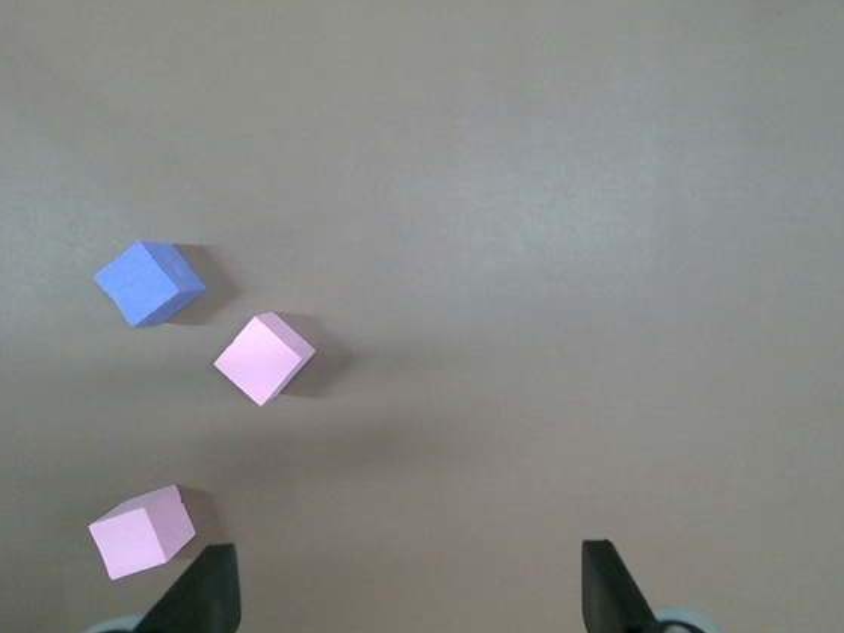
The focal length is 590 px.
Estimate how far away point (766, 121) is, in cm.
56.5
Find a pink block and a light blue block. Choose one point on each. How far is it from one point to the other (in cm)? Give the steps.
Pink block: pixel (267, 352), depth ≈ 53.6 cm
Light blue block: pixel (150, 281), depth ≈ 53.2 cm
Difference across the image ≈ 12.6 cm
Depth difference = 53.6 - 53.2 = 0.4 cm
Total distance = √(difference across the image² + depth difference²) = √(12.6² + 0.4²) = 12.6 cm
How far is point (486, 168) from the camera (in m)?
0.58
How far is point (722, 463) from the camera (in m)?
0.60
